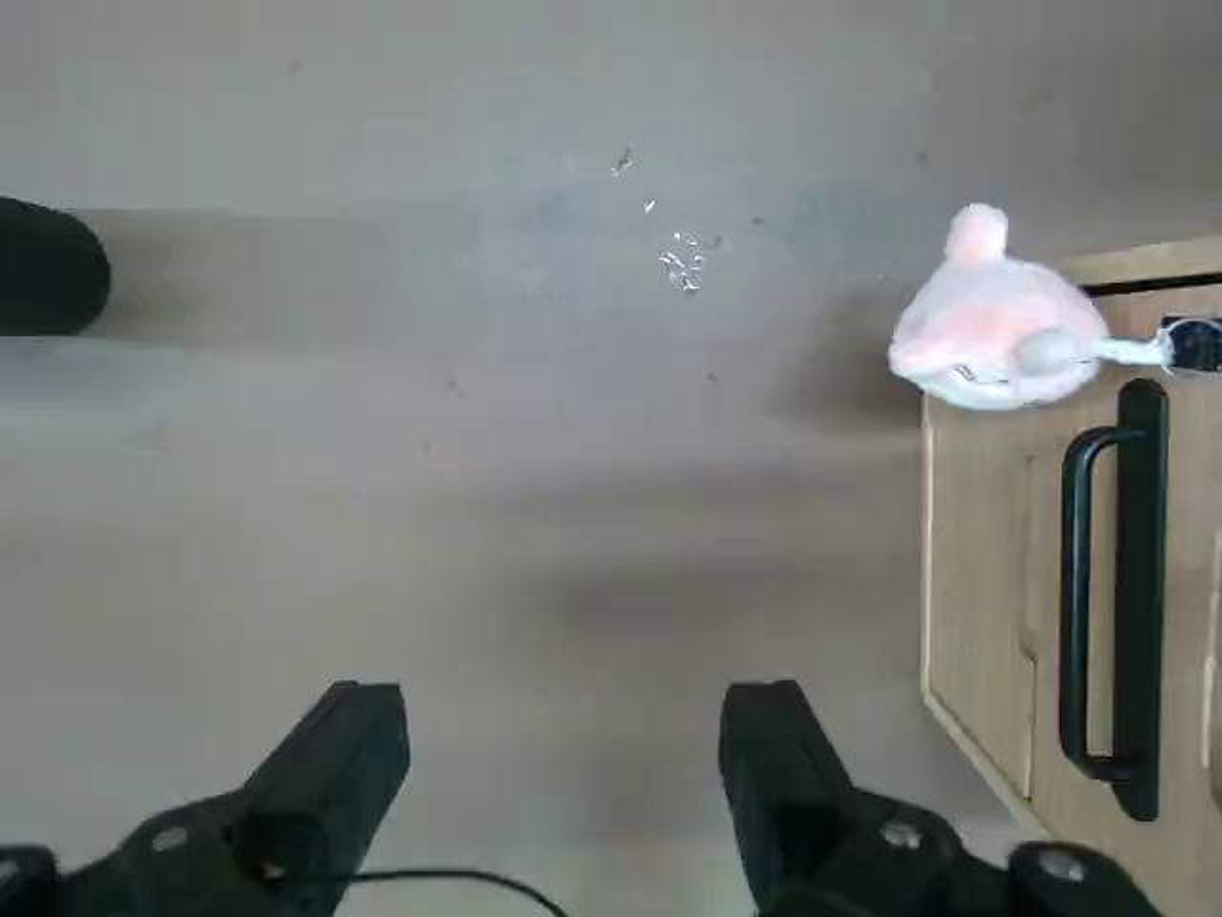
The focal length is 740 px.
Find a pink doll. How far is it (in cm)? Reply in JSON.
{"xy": [997, 339], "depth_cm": 32.1}
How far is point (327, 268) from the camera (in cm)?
55.4
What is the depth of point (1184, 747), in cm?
31.9
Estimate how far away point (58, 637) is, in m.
0.61
